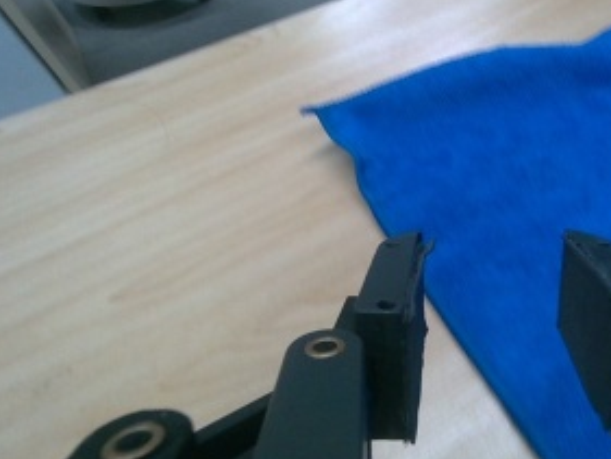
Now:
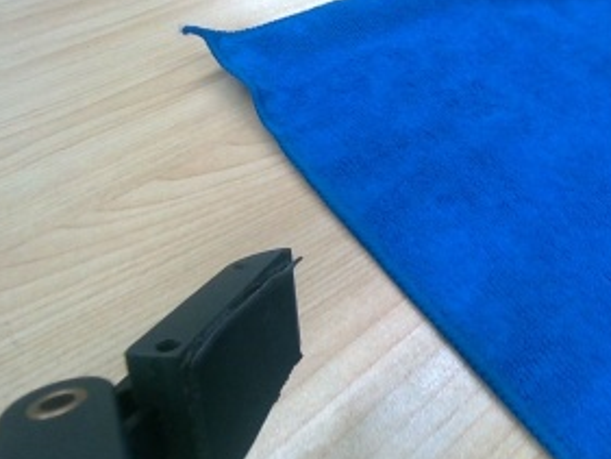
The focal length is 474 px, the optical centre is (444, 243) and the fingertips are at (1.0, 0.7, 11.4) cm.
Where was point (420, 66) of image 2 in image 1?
[497, 141]
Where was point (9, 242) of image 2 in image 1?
[186, 360]
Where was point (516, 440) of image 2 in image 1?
out of view
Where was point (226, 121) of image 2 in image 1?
[333, 193]
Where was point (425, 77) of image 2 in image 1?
[499, 152]
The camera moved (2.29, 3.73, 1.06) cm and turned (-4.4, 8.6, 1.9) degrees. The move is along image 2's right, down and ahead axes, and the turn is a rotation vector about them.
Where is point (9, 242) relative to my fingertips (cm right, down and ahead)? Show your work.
In image 1: (186, 360)
Lens distortion: small
Corrected for the turn = (186, 360) rotated by (4.4, -8.6, -1.9) degrees = (95, 342)
Shift in y = 342 - 242 = 100 px
Pixels from centre = 342 - 243 = 99 px
Depth = (focal length * move down - pixels from centre * move ahead) / shift = (474 * 3.73 - 99 * 1.06) / 100 = (1768.02 - 104.94) / 100 = 1663.08 / 100 = 16.6 cm
Right of the camera ~ -15.4 cm
Down from the camera ~ 0.0 cm
Offset = (right, down, depth) - fingertips = (-15.4, 0.0, 16.6) - (1.0, 0.7, 11.4) = (-16.4, -0.7, 5.2) cm
Between the fingers? no
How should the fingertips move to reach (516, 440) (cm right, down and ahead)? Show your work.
In image 1: out of view, so can't triangulate
Depth by eye ~ 14.0 cm
Right of the camera = (x - centre x) * depth / focal length = (516 - 444) * 14.0 / 474 = 2.1 cm
Down from the camera = (y - centre y) * depth / focal length = (440 - 243) * 14.0 / 474 = 5.8 cm
Offset = (right, down, depth) - fingertips = (2.1, 5.8, 14.0) - (1.0, 0.7, 11.4) = (1.1, 5.1, 2.6) cm
Between the fingers? no
